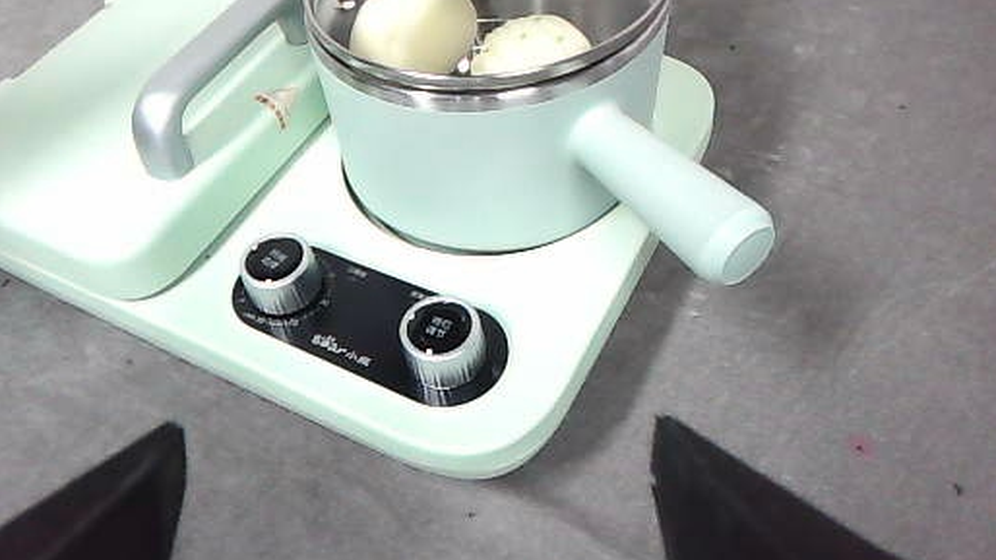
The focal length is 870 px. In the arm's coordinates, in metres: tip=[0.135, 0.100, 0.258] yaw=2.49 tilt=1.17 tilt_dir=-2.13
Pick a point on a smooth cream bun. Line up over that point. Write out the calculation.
Smooth cream bun: pixel (411, 24)
Going straight down, the gripper lands: below the image
Offset right in the image ≈ -0.024 m
Offset up in the image ≈ 0.291 m
Image right, in the arm's axes = (cos(yaw), sin(yaw)) = (cos(2.49), sin(2.49)) = (-0.795, 0.606)
Image up, in the arm's axes = (-sin(yaw), cos(yaw)) = (-0.606, -0.795)
Move = offset right × image right + offset up × image up = -0.024 × (-0.795, 0.606) + 0.291 × (-0.606, -0.795) = (-0.157, -0.246) m
Target = tip + move = (0.135, 0.100) + (-0.157, -0.246) = (-0.022, -0.146) m
Length of the move = √((-0.157)² + (-0.246)²) = 0.292 m
Lined up already (within 0.02 m)? 0.292 ≥ 0.02, so no
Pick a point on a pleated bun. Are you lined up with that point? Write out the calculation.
Pleated bun: pixel (529, 45)
Going straight down, the gripper lands: below the image
Offset right in the image ≈ 0.028 m
Offset up in the image ≈ 0.270 m
Image right, in the arm's axes = (cos(yaw), sin(yaw)) = (cos(2.49), sin(2.49)) = (-0.795, 0.606)
Image up, in the arm's axes = (-sin(yaw), cos(yaw)) = (-0.606, -0.795)
Move = offset right × image right + offset up × image up = 0.028 × (-0.795, 0.606) + 0.270 × (-0.606, -0.795) = (-0.186, -0.198) m
Target = tip + move = (0.135, 0.100) + (-0.186, -0.198) = (-0.051, -0.098) m
Length of the move = √((-0.186)² + (-0.198)²) = 0.272 m
Lined up (within 0.02 m)? 0.272 ≥ 0.02, so no
